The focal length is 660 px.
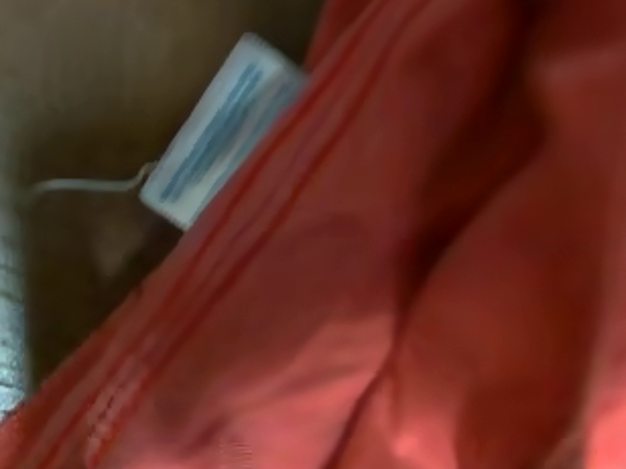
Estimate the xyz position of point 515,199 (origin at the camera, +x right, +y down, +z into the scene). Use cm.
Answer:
(3.5, -0.6, 11.6)

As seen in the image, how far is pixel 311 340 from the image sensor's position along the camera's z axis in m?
0.12

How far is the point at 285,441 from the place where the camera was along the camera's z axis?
0.389ft

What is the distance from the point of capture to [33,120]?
4.22 inches

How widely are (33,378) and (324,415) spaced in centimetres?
5.2

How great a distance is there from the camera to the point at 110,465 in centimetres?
11.2

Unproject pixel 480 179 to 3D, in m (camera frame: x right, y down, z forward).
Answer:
(0.030, -0.010, 0.120)

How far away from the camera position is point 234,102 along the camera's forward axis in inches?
4.47

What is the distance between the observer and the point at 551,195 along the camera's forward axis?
0.376ft

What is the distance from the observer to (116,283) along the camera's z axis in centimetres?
11.4

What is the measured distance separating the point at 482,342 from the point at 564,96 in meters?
0.04

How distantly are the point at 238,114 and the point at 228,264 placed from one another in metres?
0.03

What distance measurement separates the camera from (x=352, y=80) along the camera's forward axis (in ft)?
0.37

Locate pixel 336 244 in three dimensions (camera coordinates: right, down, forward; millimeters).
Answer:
(4, 2, 118)

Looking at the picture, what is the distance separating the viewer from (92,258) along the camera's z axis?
11.2 cm

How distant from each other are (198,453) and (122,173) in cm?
5.1

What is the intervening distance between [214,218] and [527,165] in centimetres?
5.5

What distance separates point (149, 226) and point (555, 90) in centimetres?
7.3
